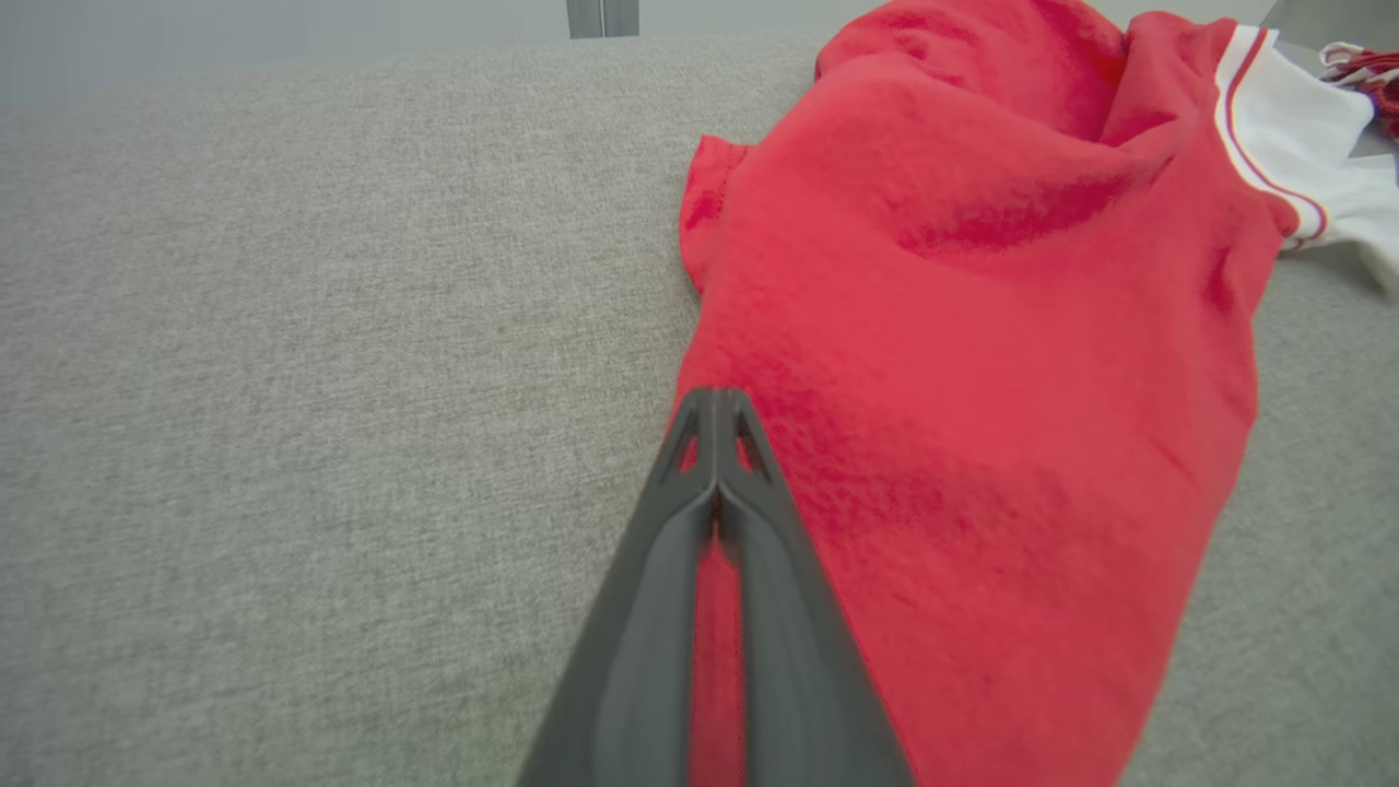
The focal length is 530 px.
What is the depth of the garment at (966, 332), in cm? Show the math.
Actual span ≈ 17.2 cm
Endpoints: (689, 173), (1231, 485)
Span in the image = √((1231 − 689)² + (485 − 173)²) = 625 px
Distance from the camera = focal length × actual span / span in the image = 530 × 17.2 / 625 = 14.6 cm
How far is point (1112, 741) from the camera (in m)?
0.097
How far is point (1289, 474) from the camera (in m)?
0.138
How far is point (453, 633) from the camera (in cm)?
10.4
